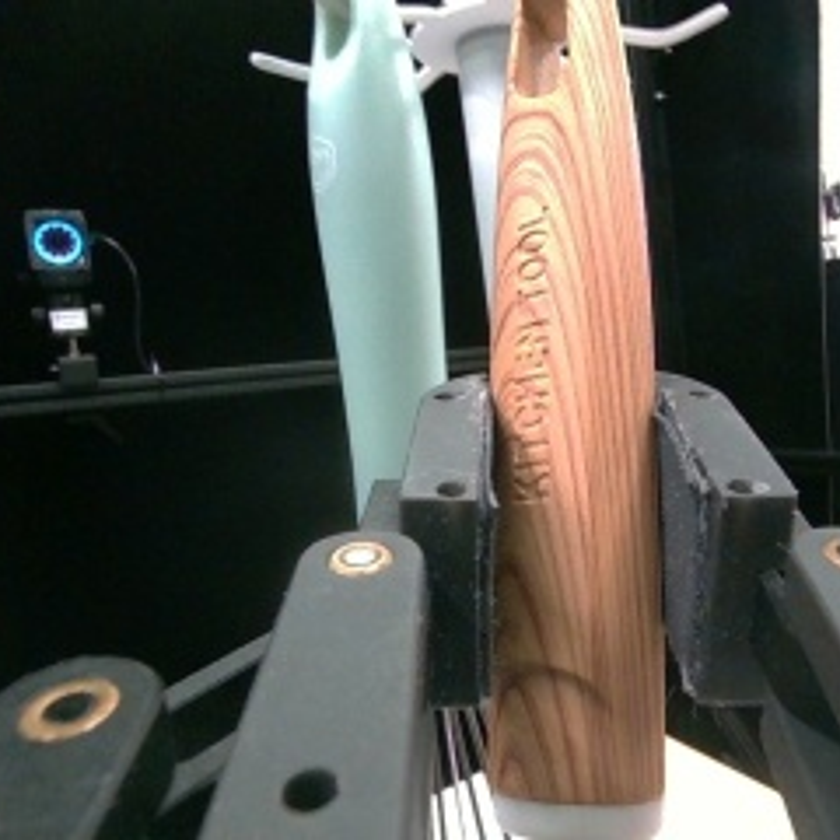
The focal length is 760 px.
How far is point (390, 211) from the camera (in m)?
0.164
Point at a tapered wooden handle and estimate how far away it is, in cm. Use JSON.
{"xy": [579, 638], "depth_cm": 8.9}
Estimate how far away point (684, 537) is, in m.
0.085
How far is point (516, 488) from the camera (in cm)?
9.5
